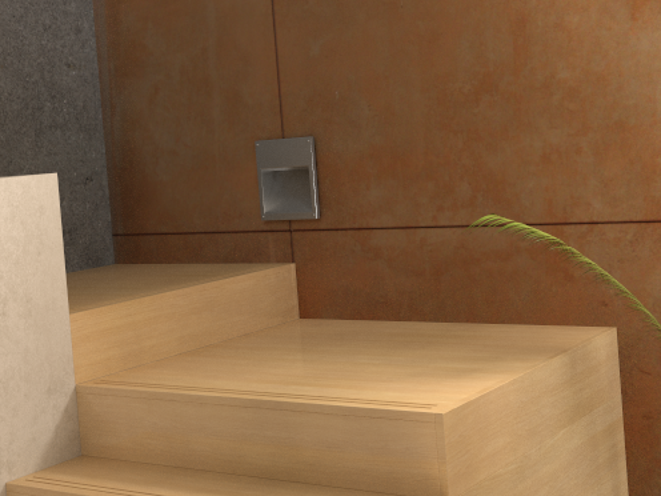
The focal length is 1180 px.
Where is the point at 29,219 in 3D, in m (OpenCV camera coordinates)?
(-0.74, -0.07, 2.88)

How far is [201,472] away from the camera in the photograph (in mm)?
2784

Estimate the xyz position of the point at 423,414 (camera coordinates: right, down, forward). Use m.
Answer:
(0.19, 0.34, 2.45)

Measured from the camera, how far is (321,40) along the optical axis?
3.66m

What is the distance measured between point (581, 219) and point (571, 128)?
250mm

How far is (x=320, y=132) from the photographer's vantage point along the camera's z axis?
370 cm

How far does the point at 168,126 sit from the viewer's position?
13.3 feet

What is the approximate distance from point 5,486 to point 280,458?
68 cm

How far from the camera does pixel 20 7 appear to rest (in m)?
3.89

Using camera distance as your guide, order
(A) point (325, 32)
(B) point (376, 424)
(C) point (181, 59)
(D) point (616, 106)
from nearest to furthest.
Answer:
1. (B) point (376, 424)
2. (D) point (616, 106)
3. (A) point (325, 32)
4. (C) point (181, 59)

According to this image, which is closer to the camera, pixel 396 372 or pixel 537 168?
pixel 396 372

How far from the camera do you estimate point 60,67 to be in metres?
4.04

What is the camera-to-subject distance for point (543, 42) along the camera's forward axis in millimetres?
3262

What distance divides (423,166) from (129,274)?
3.45 ft

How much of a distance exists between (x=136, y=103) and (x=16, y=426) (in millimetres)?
1577

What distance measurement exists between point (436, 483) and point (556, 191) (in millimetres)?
1134

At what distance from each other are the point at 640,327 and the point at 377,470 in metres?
1.04

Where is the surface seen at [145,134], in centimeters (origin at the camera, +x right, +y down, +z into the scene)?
(-65, -40, 410)

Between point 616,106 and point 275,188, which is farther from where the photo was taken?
point 275,188

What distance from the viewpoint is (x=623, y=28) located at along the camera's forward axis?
313 centimetres

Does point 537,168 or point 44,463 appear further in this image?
point 537,168

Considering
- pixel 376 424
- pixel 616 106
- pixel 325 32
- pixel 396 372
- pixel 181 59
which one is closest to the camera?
pixel 376 424

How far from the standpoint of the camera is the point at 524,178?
3.34 metres
